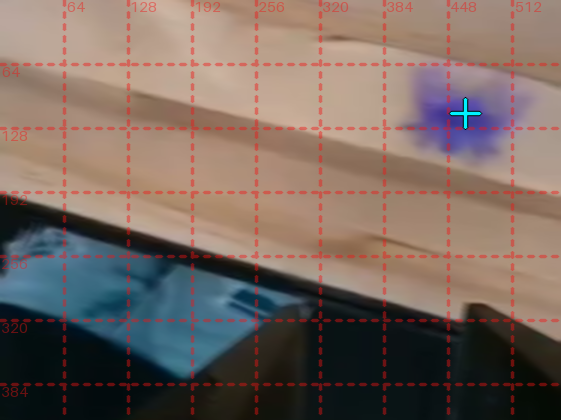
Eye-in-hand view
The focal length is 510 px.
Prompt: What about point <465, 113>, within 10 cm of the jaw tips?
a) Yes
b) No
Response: a

